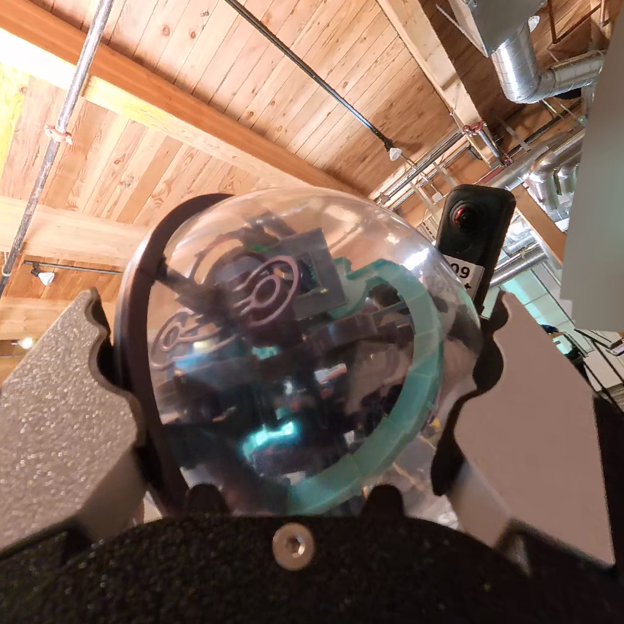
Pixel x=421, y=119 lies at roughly 11 feet from the camera.
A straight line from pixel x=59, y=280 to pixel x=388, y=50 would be 11 feet long.
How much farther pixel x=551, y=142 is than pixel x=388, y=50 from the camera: 2 feet.
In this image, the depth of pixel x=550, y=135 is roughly 12 feet.
